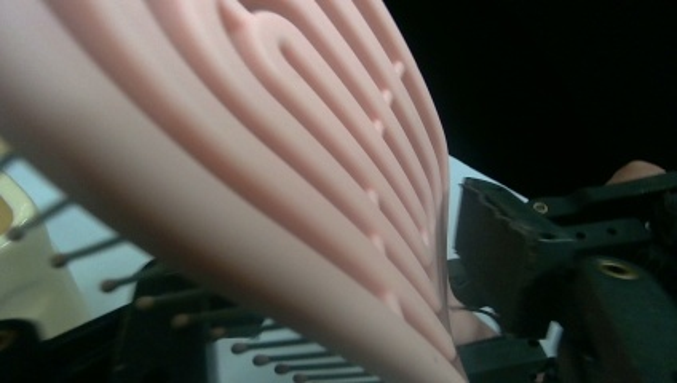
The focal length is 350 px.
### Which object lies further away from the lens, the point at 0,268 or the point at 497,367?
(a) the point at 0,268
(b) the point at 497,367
a

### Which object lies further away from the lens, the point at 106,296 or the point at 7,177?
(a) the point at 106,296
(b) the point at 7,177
a

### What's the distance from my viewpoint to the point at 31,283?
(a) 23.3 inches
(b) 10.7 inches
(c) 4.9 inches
c

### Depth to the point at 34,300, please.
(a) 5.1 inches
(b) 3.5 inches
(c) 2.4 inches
a

